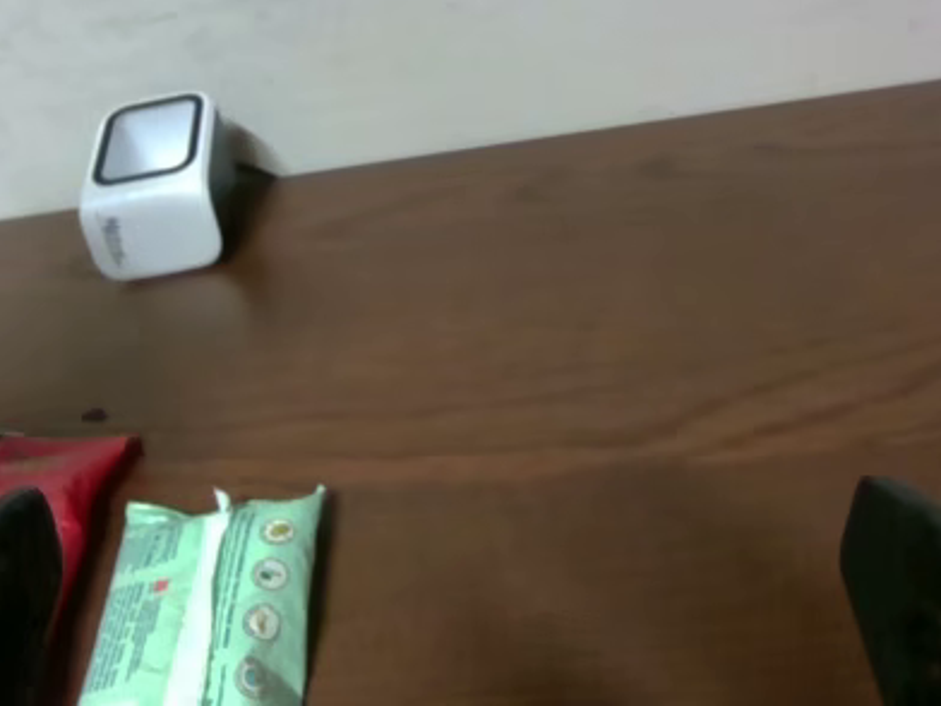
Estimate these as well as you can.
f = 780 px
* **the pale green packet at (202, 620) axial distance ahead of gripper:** 4.4 inches
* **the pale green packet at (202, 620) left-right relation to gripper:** Left
